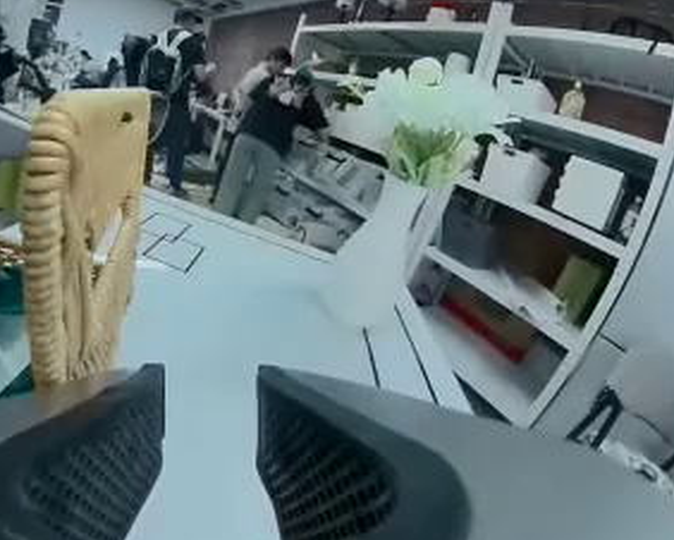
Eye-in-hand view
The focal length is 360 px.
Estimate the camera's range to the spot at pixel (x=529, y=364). 2.245 m.
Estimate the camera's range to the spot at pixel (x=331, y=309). 0.511 m.
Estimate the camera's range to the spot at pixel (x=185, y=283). 0.428 m.
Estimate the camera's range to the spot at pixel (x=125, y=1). 3.706 m.
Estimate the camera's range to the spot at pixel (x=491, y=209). 2.439 m.
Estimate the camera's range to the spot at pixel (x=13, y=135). 0.143 m.
